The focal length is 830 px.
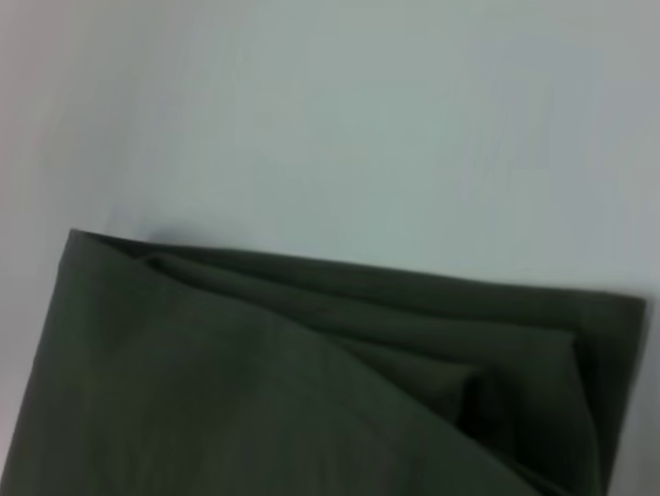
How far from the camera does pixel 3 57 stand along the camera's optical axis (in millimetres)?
506

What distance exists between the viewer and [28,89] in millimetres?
475

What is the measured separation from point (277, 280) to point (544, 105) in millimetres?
120

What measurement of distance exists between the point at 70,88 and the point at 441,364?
0.906 ft

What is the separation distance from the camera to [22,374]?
405mm

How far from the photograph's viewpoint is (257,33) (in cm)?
36.5

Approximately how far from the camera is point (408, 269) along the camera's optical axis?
0.291 metres

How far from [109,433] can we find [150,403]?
0.085 ft

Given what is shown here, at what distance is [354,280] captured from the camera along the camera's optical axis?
0.990 feet

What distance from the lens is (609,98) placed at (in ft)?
0.855

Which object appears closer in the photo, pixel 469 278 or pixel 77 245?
pixel 469 278

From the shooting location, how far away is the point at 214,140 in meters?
0.366

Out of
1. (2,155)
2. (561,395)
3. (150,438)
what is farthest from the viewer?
(2,155)

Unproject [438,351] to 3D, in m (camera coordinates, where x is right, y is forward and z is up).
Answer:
(0.035, 0.270, -0.034)

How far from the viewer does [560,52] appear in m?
0.275

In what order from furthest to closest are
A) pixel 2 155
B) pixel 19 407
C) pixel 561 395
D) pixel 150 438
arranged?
pixel 2 155 → pixel 19 407 → pixel 150 438 → pixel 561 395

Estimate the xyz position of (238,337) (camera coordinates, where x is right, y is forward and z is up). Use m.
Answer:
(-0.036, 0.324, -0.035)

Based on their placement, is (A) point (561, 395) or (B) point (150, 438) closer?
(A) point (561, 395)

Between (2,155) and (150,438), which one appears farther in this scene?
(2,155)

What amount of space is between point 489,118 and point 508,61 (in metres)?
0.021

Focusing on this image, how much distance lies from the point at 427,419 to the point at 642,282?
7.8 centimetres

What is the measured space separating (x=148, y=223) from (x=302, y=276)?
0.317ft

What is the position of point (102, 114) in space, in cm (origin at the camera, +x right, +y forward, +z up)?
(-11.4, 41.9, 6.7)
